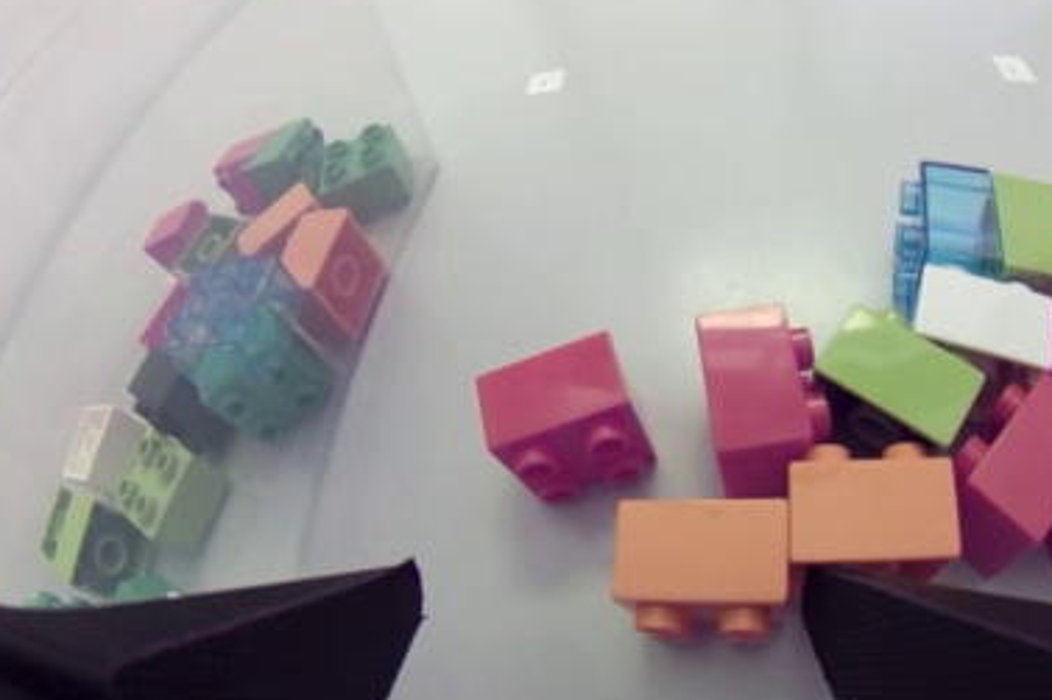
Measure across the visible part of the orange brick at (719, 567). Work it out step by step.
Actual size ≈ 3.1 cm
Opposite edges: (612, 567), (788, 567)
Apparent size = 788 − 612 = 176 px
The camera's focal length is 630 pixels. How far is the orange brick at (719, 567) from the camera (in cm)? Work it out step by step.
Distance from the camera = focal length × actual size / apparent size = 630 × 3.1 / 176 = 11.1 cm
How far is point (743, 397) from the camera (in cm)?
12.1
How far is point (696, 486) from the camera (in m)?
0.148
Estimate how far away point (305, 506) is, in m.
0.167
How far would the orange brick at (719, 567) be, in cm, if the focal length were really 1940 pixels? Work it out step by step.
Distance from the camera = focal length × actual size / apparent size = 1940 × 3.1 / 176 = 34.2 cm
